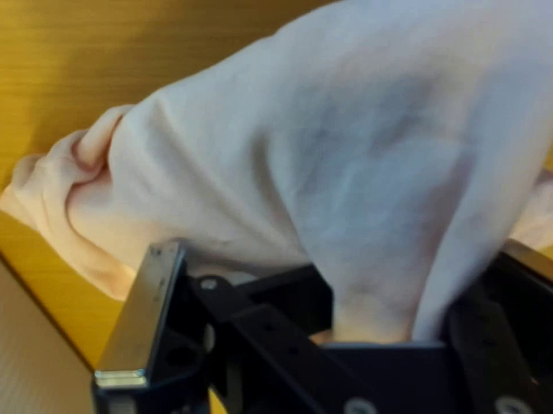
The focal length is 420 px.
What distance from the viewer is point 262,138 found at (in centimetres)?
13.1

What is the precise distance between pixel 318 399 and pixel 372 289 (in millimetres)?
62

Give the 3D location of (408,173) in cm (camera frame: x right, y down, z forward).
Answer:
(3.8, -1.0, 12.3)

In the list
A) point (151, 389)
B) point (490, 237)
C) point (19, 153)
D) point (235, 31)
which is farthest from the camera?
point (19, 153)

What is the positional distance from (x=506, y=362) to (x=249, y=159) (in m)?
0.085

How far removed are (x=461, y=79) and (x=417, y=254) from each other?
5.1 cm

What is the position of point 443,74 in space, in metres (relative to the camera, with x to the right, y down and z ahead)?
(0.047, -0.037, 0.120)

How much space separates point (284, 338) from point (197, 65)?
141 mm

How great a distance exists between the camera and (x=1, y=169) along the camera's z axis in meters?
0.219

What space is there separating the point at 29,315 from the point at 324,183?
23.2 cm

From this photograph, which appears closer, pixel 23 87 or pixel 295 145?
pixel 295 145

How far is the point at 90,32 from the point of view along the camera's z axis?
7.13 inches

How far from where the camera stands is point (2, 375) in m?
0.230

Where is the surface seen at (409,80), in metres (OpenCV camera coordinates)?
(0.038, -0.036, 0.122)

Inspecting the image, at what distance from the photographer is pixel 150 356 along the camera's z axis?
8.8 centimetres

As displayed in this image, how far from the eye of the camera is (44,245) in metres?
0.248

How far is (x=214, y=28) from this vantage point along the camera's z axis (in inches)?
7.13

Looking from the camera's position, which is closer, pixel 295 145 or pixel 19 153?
pixel 295 145

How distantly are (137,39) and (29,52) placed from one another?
50 mm

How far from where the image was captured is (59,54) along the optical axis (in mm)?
186

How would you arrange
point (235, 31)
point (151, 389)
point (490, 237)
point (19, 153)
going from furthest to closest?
1. point (19, 153)
2. point (235, 31)
3. point (490, 237)
4. point (151, 389)

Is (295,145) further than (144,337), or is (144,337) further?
(295,145)

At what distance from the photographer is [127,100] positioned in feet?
0.651
